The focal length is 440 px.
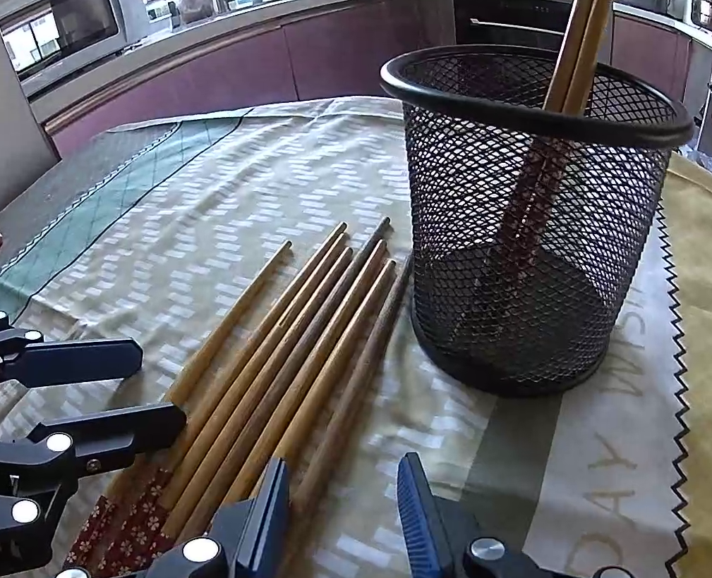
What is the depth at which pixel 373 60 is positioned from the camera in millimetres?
1574

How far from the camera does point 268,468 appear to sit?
10.4 cm

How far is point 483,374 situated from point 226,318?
0.354ft

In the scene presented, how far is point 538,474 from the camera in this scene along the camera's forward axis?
115mm

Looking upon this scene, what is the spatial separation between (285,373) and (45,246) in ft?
0.86

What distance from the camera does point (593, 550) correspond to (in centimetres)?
9.3

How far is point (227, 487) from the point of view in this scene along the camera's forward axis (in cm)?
12.2

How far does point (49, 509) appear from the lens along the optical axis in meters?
0.08

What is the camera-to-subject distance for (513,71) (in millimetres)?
138

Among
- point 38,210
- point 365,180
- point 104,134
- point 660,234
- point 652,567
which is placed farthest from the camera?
point 104,134

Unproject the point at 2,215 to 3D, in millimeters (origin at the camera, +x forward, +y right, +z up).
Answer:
(369, -396, 106)

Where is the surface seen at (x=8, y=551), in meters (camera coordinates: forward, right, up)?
(0.064, -0.084, -0.058)

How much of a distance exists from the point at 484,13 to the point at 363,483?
2.42 metres

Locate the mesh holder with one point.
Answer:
(534,213)

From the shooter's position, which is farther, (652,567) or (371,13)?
(371,13)

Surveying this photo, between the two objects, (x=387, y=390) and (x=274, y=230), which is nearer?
(x=387, y=390)

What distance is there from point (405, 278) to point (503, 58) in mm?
102

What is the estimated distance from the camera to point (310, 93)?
1.25 meters
